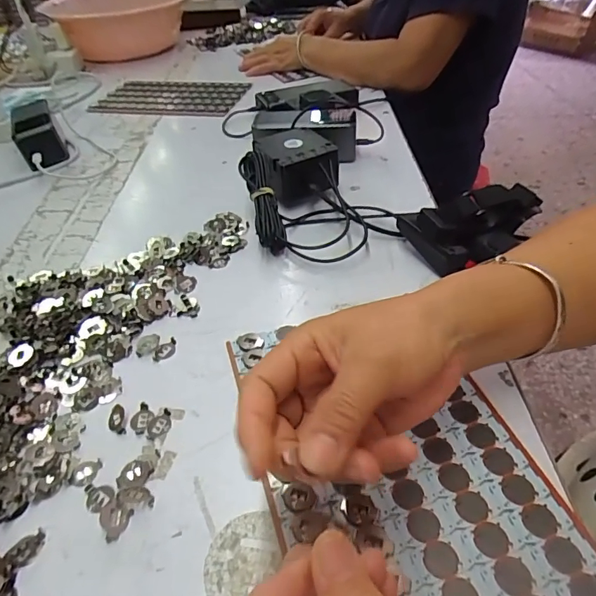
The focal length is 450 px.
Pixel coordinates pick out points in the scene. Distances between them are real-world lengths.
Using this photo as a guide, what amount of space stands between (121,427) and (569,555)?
0.899 ft

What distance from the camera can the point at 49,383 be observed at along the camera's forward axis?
0.334 meters

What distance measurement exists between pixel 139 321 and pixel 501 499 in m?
0.292

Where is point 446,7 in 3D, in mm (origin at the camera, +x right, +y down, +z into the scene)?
(231, -453, 699)

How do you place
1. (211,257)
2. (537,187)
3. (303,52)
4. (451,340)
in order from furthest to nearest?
1. (537,187)
2. (303,52)
3. (211,257)
4. (451,340)

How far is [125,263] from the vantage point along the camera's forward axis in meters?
0.431

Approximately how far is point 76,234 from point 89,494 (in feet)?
1.013

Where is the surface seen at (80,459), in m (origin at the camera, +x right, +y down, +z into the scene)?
(-0.140, 0.104, 0.289)

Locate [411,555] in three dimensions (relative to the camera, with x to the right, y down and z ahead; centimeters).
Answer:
(6.0, 13.5, 23.6)

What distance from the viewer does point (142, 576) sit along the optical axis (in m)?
0.238

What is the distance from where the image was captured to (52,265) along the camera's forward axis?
0.449 metres

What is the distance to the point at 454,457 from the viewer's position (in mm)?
275

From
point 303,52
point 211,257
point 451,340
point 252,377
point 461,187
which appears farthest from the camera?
point 461,187

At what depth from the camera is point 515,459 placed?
0.270m

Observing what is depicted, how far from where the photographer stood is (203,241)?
1.506 feet

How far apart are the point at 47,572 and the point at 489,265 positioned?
0.306 meters

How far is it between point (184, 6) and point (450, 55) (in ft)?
2.618

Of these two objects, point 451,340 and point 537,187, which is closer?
point 451,340

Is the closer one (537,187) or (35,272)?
(35,272)

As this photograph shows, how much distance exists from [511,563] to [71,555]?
235 mm

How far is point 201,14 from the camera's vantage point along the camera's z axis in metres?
1.206

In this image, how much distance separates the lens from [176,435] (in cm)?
29.9

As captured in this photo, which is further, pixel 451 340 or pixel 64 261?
pixel 64 261
